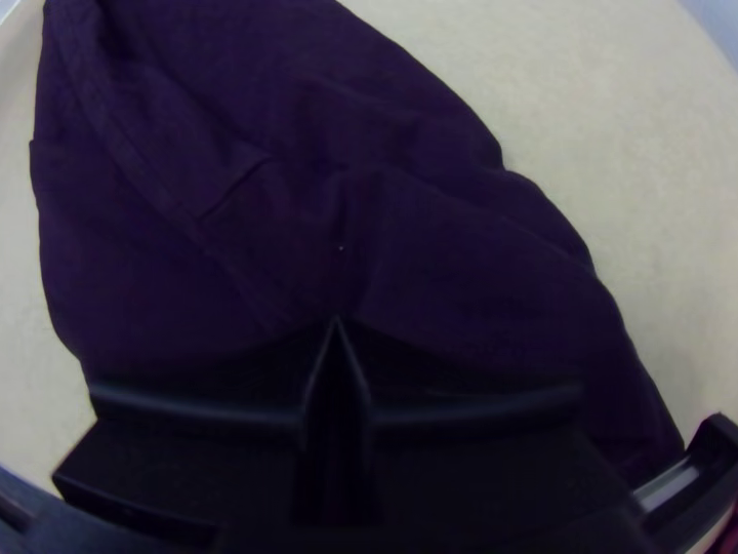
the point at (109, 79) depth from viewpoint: 13.6 centimetres
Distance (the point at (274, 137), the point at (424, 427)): 12.3 centimetres
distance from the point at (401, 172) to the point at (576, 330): 8.6 centimetres
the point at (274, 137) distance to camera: 12.9 centimetres
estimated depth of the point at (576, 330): 11.1 centimetres
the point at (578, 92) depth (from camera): 12.1 centimetres
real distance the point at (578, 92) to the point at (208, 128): 16.6 centimetres
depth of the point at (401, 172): 12.1 centimetres
